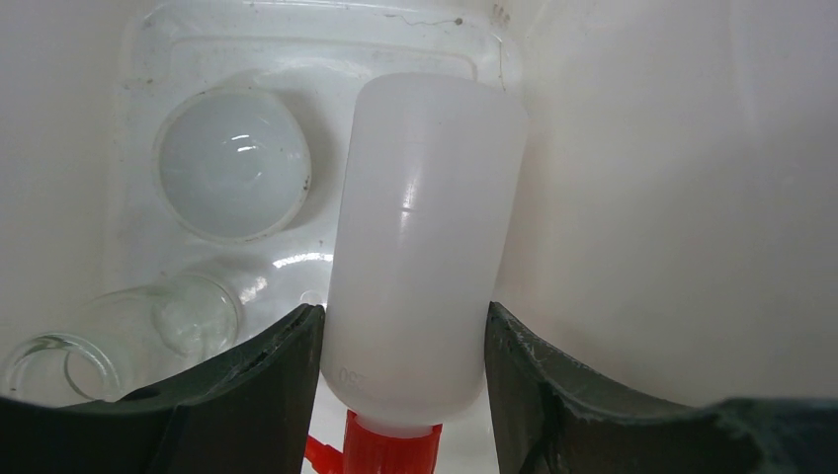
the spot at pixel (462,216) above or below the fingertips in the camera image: above
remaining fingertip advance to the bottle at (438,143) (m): 0.022
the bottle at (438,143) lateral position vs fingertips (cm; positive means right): 1.1
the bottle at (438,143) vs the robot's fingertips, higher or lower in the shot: higher
